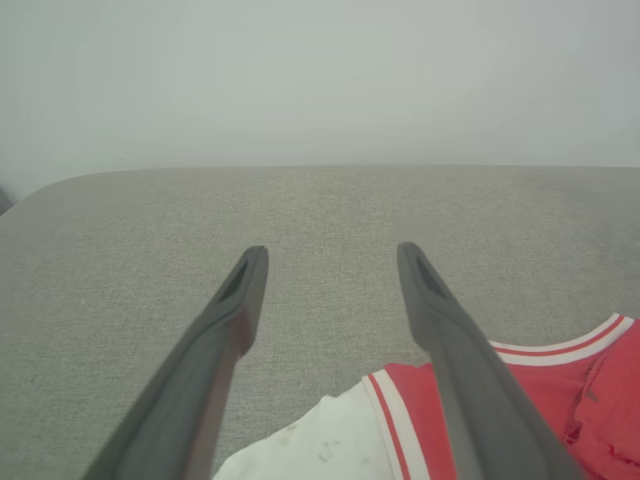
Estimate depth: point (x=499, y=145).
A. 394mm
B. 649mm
B

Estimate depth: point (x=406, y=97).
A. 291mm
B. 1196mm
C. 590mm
C

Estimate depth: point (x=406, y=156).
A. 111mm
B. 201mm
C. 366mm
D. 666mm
D

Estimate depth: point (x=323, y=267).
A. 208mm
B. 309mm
B

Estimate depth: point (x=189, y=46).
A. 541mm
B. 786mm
A

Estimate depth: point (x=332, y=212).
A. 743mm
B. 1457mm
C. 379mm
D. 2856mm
C

